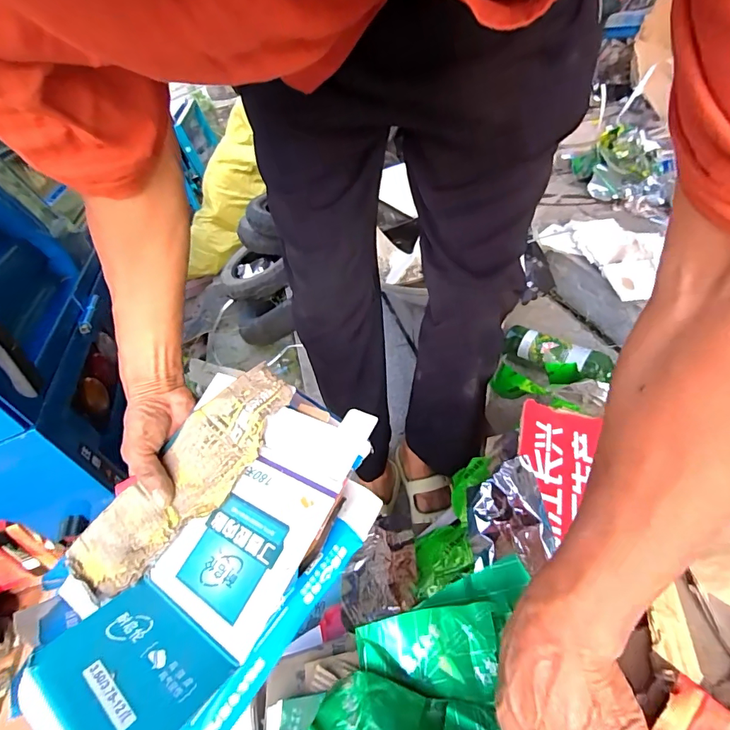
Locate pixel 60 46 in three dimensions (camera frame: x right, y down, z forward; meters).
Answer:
(-0.146, -0.153, 0.194)

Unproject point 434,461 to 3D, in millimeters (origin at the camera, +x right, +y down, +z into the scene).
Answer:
(113, 158, 709)

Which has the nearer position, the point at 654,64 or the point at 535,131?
the point at 535,131

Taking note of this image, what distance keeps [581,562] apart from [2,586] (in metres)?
1.270

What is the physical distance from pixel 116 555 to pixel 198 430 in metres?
0.109

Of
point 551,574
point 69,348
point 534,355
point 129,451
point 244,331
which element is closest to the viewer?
point 551,574

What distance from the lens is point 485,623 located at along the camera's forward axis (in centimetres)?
33.1

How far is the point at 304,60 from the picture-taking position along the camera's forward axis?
0.271 m

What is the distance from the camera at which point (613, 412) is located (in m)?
0.225

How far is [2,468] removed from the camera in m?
0.489

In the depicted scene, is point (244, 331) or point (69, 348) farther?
point (244, 331)

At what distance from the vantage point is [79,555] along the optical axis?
32.8 cm

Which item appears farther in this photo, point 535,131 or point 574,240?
point 574,240

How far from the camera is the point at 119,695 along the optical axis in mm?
237

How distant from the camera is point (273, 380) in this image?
364 millimetres

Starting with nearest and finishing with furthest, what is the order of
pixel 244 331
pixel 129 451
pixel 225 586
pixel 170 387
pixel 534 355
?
pixel 225 586
pixel 129 451
pixel 170 387
pixel 534 355
pixel 244 331

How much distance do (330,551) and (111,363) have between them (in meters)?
0.558

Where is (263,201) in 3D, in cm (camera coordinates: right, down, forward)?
(-34.0, -54.3, 137.6)

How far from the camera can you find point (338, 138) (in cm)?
45.3

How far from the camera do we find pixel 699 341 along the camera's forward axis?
0.180 m

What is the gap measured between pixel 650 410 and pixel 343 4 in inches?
10.78

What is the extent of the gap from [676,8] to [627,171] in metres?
1.169

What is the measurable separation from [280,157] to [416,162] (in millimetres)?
155
